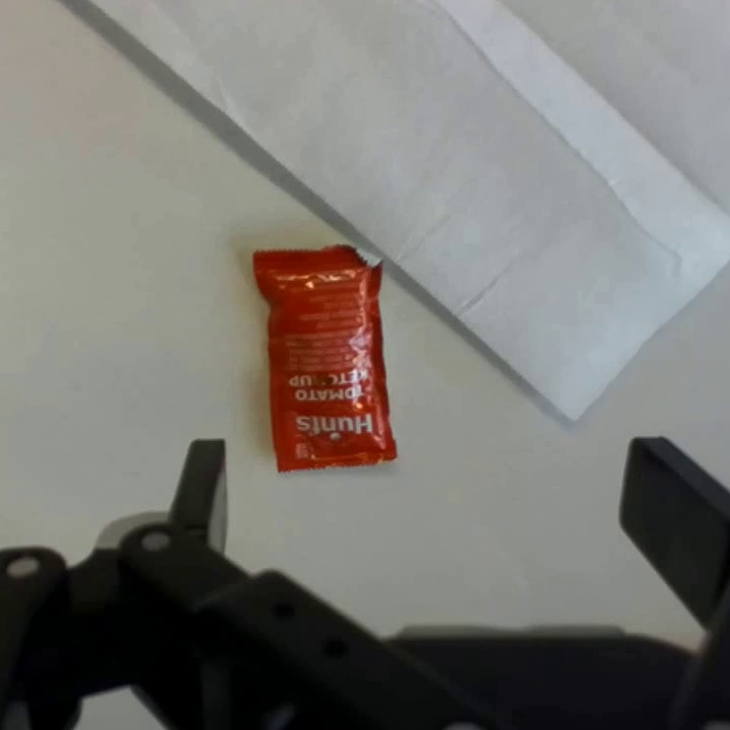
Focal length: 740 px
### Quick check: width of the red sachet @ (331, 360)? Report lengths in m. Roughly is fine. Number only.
0.03

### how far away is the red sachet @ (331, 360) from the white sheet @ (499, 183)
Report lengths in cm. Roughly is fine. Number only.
7

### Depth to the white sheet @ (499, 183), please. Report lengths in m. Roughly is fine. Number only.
0.21

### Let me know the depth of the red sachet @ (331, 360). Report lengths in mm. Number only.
222

